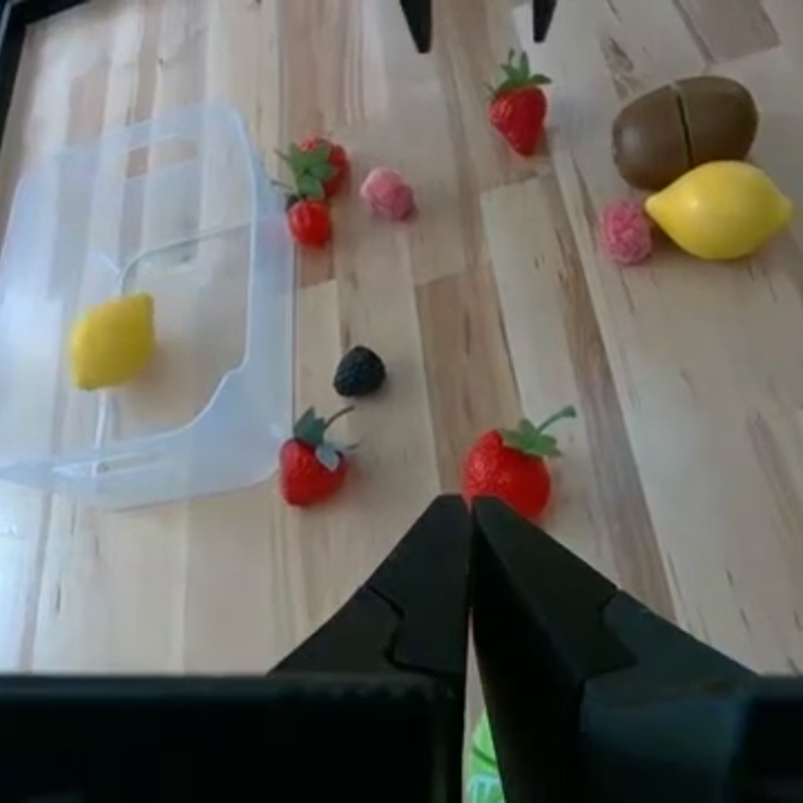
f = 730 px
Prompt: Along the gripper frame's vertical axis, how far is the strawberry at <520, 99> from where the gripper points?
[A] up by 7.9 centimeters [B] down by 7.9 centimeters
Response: [A]

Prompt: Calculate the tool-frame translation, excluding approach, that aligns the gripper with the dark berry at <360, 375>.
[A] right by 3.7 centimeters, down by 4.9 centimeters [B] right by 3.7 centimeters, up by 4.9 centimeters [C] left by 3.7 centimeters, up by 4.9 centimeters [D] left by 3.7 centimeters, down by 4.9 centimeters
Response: [D]

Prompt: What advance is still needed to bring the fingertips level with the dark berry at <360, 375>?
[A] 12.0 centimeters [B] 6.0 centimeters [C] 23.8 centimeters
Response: [C]

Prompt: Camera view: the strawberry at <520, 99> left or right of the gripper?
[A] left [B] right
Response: [B]

